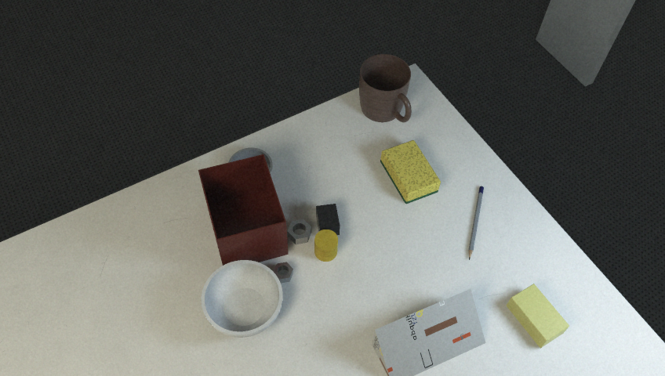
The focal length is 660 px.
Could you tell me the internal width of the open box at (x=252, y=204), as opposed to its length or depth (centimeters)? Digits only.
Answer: 9.4
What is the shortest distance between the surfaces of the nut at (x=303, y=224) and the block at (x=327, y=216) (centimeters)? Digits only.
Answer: 1.1
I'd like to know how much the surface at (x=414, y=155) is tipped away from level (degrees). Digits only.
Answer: 0
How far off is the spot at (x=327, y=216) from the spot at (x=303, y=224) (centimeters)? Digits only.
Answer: 3.9
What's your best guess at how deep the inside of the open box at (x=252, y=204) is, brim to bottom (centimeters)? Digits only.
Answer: 9.3
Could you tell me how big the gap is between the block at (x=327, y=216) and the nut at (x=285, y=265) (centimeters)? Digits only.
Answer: 6.8
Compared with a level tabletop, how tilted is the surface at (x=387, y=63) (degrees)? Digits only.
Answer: 89
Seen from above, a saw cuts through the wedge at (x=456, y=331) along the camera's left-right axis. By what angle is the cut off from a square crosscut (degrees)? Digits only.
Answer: 63
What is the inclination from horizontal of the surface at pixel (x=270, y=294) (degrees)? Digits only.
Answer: 42
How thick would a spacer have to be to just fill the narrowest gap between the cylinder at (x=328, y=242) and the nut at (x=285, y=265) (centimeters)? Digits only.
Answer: 4.3
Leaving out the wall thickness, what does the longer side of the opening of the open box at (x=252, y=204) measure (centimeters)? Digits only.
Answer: 11.7
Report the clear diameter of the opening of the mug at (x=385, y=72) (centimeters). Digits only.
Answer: 8.0
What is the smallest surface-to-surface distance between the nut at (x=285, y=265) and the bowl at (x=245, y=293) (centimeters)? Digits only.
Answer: 1.1
